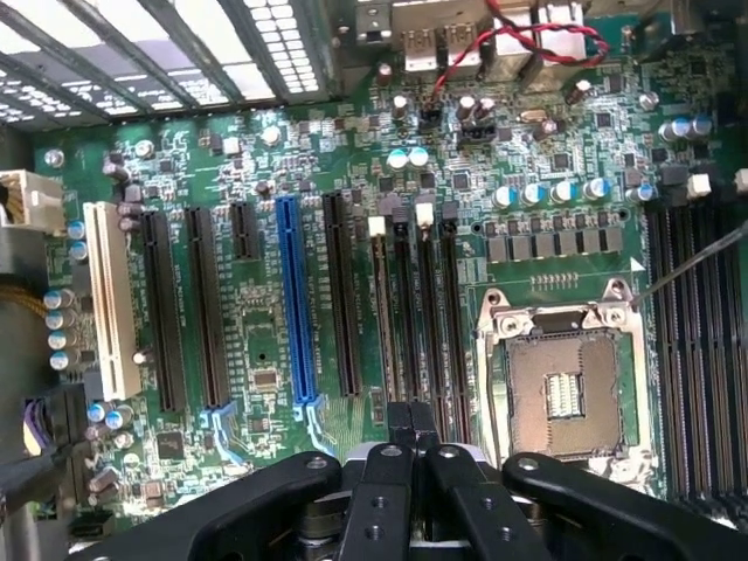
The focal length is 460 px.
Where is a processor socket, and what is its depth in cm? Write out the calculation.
Position in the image: (567, 386)
Endpoints: (475, 378), (647, 366)
Span in the image = √((647 - 475)² + (378 - 366)²) = 172 px
Real span ≈ 7.8 cm
Distance from the camera = focal length · real span / span in the image = 460 · 7.8 / 172 = 20.9 cm
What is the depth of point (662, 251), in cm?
20.2
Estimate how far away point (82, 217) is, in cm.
20.9
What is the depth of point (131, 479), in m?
0.213
